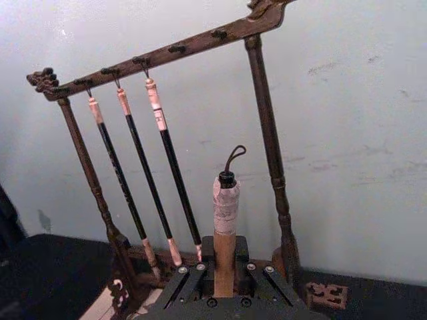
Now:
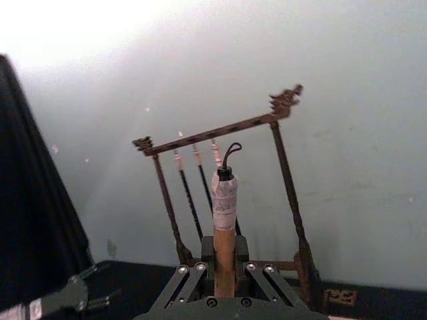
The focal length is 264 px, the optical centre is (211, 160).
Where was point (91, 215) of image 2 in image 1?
[14, 180]
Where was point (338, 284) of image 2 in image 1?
[321, 274]
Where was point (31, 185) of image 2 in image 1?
out of view
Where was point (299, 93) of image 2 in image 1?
out of view
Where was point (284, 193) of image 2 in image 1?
[259, 158]
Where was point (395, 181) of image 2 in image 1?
[424, 144]
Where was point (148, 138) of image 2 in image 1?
[50, 70]
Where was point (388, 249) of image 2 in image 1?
[395, 234]
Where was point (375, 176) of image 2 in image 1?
[396, 136]
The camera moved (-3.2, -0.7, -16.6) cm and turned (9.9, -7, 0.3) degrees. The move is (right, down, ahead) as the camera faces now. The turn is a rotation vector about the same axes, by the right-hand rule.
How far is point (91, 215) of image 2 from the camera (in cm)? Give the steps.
Same point in image 1: (14, 180)
Lens distortion: small
Corrected for the turn = (14, 180) rotated by (-9.9, 7, -0.3) degrees = (56, 224)
Parallax in x = 56 - 91 = -35 px
Pixels from centre = 56 - 211 = -155 px
Depth = (focal length × move right - pixels from centre × move ahead) / parallax = (264 × (-3.2) - (-155) × (-16.6)) / (-35) = (-844.8 - 2573) / (-35) = -3417.8 / (-35) = 97.7 cm
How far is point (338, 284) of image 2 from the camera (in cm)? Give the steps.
Same point in image 1: (321, 274)
Lens distortion: small
Corrected for the turn = (321, 274) rotated by (-9.9, 7, -0.3) degrees = (376, 343)
Parallax in y = 343 - 284 = 59 px
Pixels from centre = 343 - 160 = 183 px
Depth = (focal length × move down - pixels from centre × move ahead) / parallax = (264 × (-0.7) - 183 × (-16.6)) / 59 = (-184.8 - (-3037.8)) / 59 = 2853 / 59 = 48.4 cm
